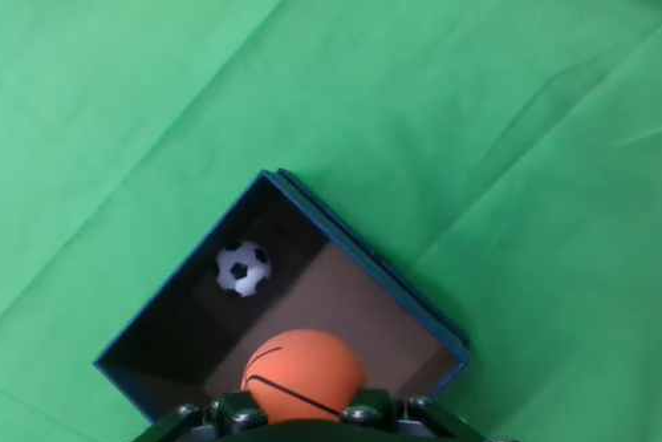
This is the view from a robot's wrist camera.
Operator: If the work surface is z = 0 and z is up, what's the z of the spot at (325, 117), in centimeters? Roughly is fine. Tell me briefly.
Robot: It's 0 cm up.
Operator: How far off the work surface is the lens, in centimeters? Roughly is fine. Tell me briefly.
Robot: It's 38 cm up.
